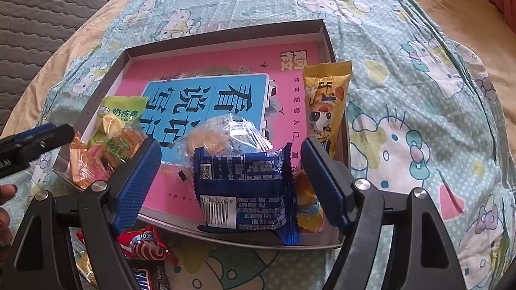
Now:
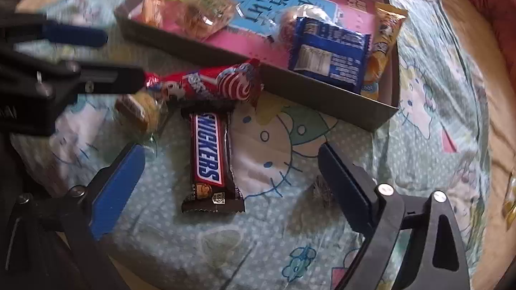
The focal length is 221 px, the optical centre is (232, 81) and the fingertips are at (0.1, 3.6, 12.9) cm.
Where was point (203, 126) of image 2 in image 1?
[138, 283]
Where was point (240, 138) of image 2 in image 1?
[175, 287]
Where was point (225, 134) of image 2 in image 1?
[157, 288]
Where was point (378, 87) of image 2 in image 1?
[320, 206]
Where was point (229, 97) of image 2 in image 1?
[147, 259]
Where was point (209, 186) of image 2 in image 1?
out of view
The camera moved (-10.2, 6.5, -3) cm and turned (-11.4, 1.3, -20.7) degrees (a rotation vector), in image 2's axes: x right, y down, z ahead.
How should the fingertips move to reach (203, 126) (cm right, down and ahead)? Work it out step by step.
In image 1: (138, 283)
Lens distortion: too large to triangulate
Estimated depth ≈ 15.7 cm
Right of the camera = (x − centre x) × depth ÷ focal length = (203 − 232) × 15.7 ÷ 221 = -2.1 cm
Down from the camera = (y − centre y) × depth ÷ focal length = (126 − 81) × 15.7 ÷ 221 = 3.2 cm
From the fingertips = (right, down, depth) − fingertips = (-2.1, 3.2, 15.7) − (0.1, 3.6, 12.9) = (-2.2, -0.4, 2.8) cm
Between the fingers? no
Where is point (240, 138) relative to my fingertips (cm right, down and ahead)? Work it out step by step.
In image 1: (175, 287)
Lens distortion: too large to triangulate
Estimated depth ≈ 16.6 cm
Right of the camera = (x − centre x) × depth ÷ focal length = (240 − 232) × 16.6 ÷ 221 = 0.6 cm
Down from the camera = (y − centre y) × depth ÷ focal length = (138 − 81) × 16.6 ÷ 221 = 4.3 cm
From the fingertips = (right, down, depth) − fingertips = (0.6, 4.3, 16.6) − (0.1, 3.6, 12.9) = (0.5, 0.7, 3.7) cm
Between the fingers? no
